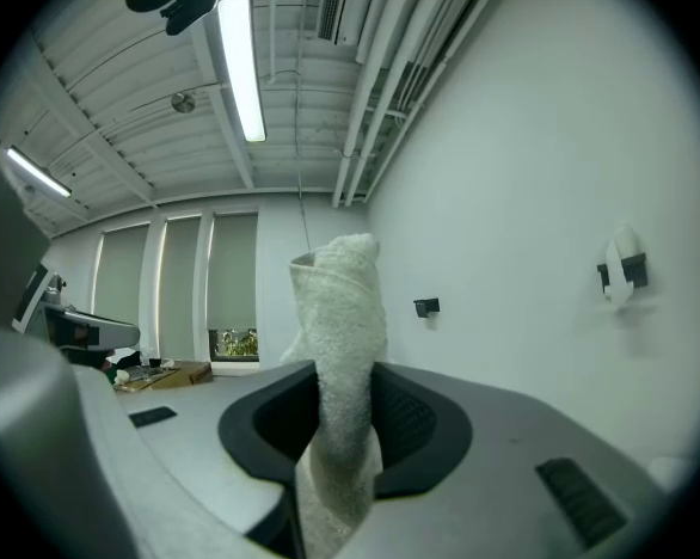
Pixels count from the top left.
[INFO] pixel (247, 343) camera depth: 2.27 m
[INFO] pixel (270, 171) depth from viewpoint: 2.12 m
[INFO] depth at pixel (489, 226): 0.83 m
